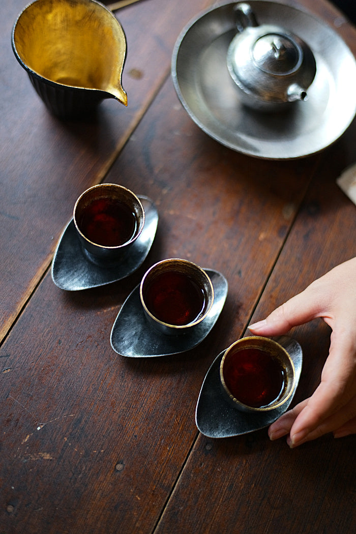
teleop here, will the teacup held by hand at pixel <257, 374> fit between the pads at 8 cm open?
Yes

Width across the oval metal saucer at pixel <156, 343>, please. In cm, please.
Approximately 6.3 cm

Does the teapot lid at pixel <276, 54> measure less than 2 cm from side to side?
No

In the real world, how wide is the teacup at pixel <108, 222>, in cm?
Approximately 5.9 cm

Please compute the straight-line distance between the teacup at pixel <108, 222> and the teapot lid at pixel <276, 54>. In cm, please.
Approximately 21.2 cm

